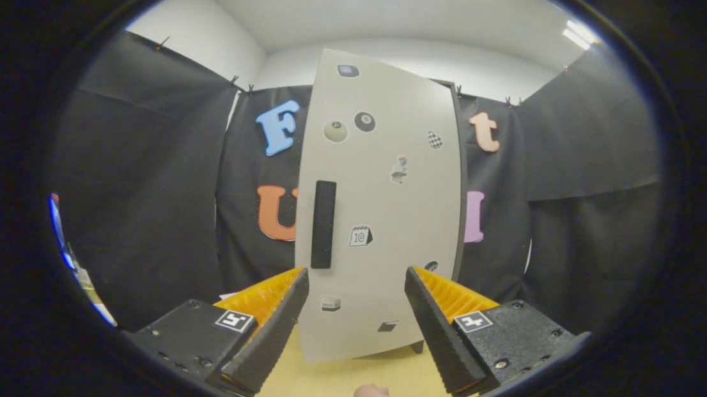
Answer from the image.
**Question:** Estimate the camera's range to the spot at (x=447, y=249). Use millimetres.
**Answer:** 436 mm.

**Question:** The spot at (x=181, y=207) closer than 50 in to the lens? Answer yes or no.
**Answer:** Yes.

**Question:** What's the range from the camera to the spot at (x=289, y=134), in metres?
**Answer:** 1.103 m.

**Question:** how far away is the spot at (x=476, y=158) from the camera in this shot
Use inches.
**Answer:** 40.8 in.

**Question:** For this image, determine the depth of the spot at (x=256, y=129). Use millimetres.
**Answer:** 1145 mm.

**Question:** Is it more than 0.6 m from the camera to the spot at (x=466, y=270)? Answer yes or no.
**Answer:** Yes.

